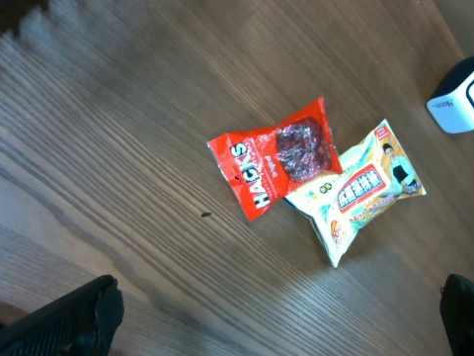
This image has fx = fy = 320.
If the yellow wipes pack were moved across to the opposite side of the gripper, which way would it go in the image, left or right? Left
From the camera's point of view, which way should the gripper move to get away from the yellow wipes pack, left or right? Left
